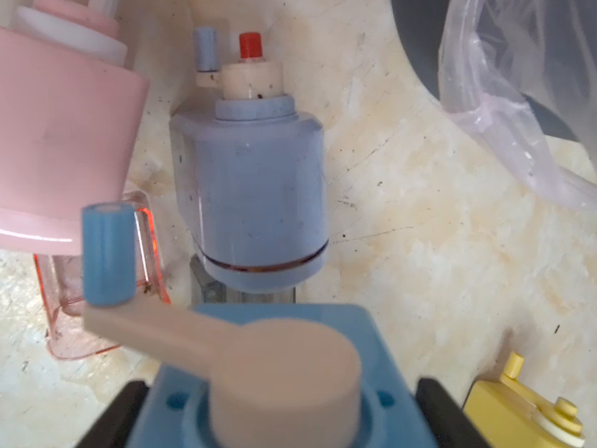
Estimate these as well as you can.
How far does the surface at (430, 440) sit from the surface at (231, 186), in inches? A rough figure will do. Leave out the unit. 4
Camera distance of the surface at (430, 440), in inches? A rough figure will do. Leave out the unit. 3
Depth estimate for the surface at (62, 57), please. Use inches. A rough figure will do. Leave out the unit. 5
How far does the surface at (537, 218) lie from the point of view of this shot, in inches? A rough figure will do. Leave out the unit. 15
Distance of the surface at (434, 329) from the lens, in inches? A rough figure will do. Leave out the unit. 14
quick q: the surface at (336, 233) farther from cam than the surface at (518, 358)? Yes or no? No
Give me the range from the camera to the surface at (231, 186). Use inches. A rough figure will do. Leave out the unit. 6
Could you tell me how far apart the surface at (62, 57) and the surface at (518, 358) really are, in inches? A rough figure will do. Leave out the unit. 16
